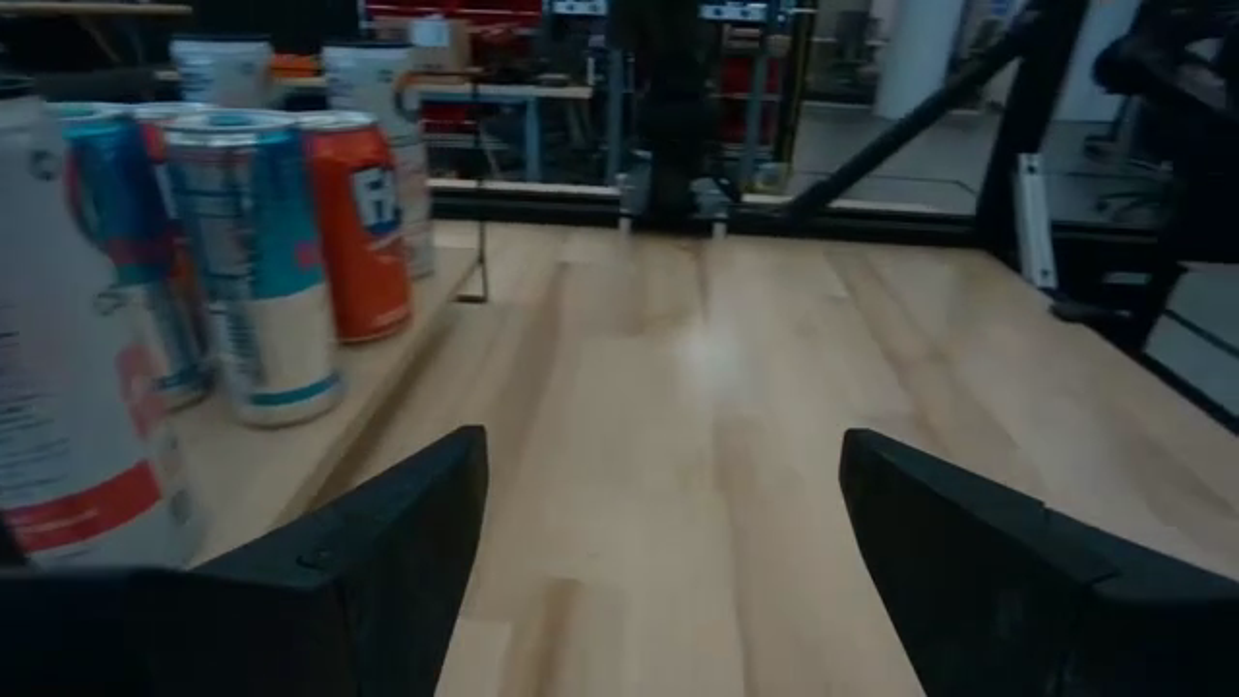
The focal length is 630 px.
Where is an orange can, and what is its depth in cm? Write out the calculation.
Position in the image: (345, 144)
Opposite edges: (340, 110), (382, 335)
Size in the image = sqrt((382 - 340)^2 + (335 - 110)^2) = 229 px
True size ≈ 12.4 cm
Distance = focal length * true size / size in the image = 630 * 12.4 / 229 = 34.1 cm
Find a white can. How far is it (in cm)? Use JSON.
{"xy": [221, 60], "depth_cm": 37.9}
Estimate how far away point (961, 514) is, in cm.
7.7
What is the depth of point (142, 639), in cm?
3.6
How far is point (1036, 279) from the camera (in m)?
0.631
